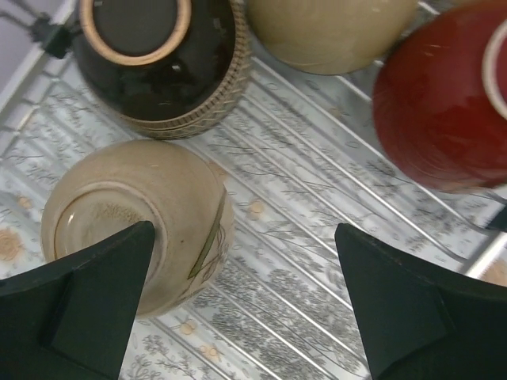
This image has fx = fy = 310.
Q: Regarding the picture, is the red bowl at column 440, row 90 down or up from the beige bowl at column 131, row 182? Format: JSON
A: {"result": "up"}
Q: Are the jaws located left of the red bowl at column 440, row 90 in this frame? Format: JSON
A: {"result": true}
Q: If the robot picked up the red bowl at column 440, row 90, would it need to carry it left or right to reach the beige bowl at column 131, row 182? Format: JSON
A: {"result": "left"}
